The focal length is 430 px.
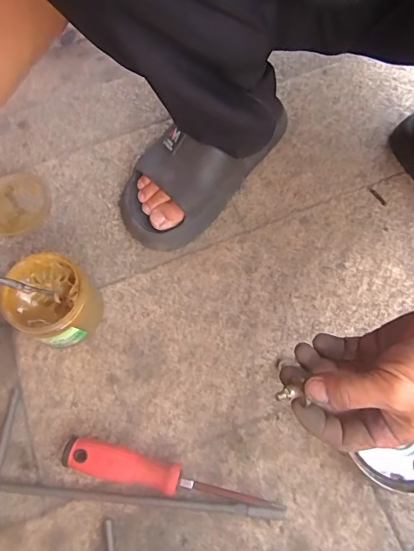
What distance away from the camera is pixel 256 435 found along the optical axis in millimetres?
435

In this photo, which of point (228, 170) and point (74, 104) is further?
point (74, 104)

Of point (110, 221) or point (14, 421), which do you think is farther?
point (110, 221)

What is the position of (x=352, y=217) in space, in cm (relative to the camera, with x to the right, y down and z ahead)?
(17.4, -7.0, 51.7)

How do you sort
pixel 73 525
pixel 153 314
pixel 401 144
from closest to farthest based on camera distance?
pixel 73 525 → pixel 153 314 → pixel 401 144

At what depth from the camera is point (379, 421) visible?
29.1 centimetres

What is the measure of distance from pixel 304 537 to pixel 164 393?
185mm

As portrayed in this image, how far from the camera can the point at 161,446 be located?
43.7cm

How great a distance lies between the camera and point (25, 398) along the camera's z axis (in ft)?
1.50

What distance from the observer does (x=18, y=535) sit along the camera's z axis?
0.41 m

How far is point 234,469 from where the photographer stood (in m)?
0.42

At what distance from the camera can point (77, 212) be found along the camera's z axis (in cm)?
54.2

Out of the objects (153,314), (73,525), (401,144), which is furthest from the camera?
(401,144)

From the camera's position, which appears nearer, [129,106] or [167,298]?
[167,298]

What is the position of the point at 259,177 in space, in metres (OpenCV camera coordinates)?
(0.067, -0.124, 0.546)

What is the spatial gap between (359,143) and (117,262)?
0.34m

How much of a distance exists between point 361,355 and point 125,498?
264mm

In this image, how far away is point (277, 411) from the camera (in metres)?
0.44

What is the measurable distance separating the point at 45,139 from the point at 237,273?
1.064ft

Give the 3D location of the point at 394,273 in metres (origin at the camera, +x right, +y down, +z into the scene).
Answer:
(0.214, -0.003, 0.490)

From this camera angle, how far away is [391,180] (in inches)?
21.00

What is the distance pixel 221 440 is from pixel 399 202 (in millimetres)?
347

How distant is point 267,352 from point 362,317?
0.11 metres
